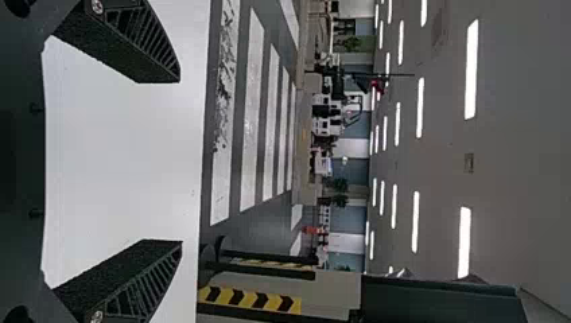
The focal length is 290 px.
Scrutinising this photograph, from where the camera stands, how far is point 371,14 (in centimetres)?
1229.5

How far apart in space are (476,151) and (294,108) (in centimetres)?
355.8

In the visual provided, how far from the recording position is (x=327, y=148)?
32.427ft

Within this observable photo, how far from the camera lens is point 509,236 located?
280.2cm

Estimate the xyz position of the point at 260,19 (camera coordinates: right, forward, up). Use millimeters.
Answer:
(-357, 3523, 1705)

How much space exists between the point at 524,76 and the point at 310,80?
438.5 centimetres

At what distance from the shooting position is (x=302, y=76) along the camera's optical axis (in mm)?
6377

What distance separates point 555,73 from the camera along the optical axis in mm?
2323

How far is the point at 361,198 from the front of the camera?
13.18m

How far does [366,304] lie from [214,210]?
1.51m

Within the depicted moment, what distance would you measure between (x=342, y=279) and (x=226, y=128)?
1751mm

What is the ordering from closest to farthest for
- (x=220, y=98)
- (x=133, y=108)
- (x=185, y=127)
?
1. (x=133, y=108)
2. (x=185, y=127)
3. (x=220, y=98)

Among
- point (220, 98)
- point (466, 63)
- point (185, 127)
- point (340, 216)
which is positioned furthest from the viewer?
point (340, 216)

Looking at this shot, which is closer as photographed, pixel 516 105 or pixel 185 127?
pixel 185 127

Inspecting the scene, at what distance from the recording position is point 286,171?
5.69m

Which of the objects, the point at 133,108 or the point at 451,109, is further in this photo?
the point at 451,109

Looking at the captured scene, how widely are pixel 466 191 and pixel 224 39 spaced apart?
3471mm

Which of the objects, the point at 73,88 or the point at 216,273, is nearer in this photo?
the point at 73,88

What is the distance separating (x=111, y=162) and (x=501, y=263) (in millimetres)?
3614

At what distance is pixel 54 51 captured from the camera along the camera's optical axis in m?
0.29

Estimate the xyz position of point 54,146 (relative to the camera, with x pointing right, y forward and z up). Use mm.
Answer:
(-238, 292, 14)

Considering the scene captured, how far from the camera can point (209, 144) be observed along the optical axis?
2.33m

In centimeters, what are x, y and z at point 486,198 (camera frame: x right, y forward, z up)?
(221.9, 327.5, -43.2)
